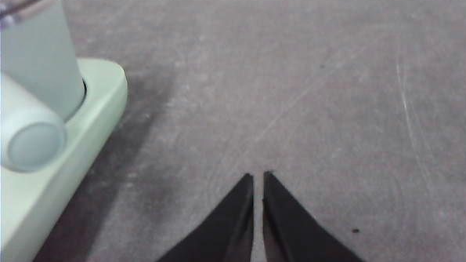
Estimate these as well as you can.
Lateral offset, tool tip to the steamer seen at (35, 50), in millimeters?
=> 145 mm left.
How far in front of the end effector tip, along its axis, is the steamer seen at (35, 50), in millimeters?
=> It's 123 mm.
